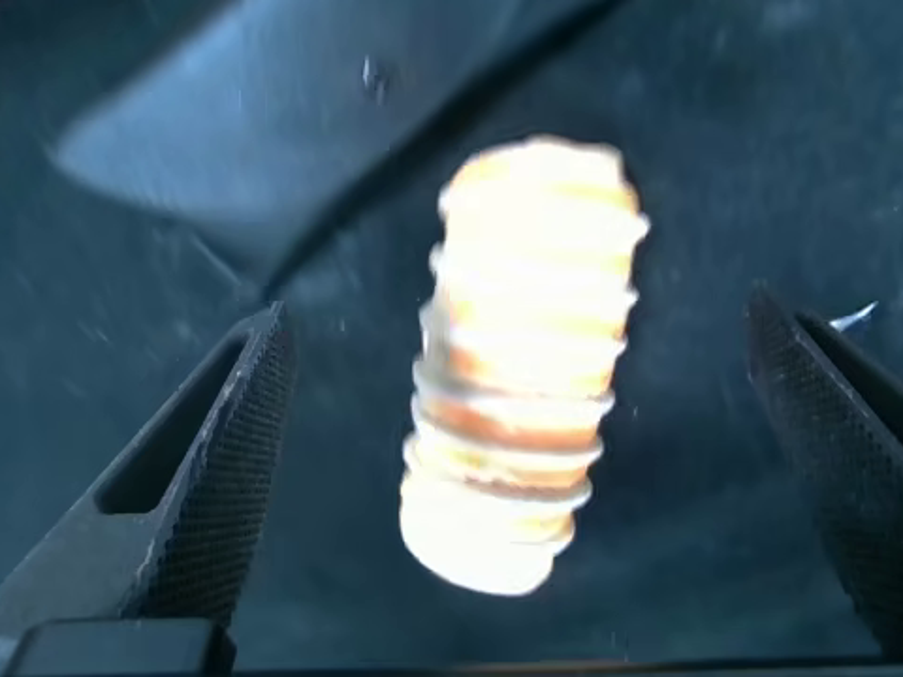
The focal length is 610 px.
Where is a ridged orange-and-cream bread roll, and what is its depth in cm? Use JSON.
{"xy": [523, 316], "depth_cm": 16.7}
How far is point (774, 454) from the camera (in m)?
0.214
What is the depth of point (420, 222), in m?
0.199
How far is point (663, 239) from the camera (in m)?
0.197
